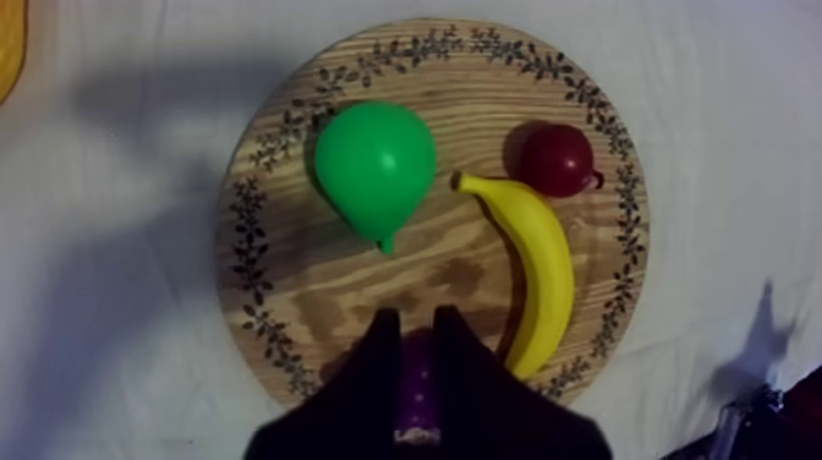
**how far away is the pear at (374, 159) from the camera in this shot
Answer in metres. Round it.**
Around 0.26 metres.

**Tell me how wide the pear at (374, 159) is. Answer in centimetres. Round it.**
7 centimetres, roughly.

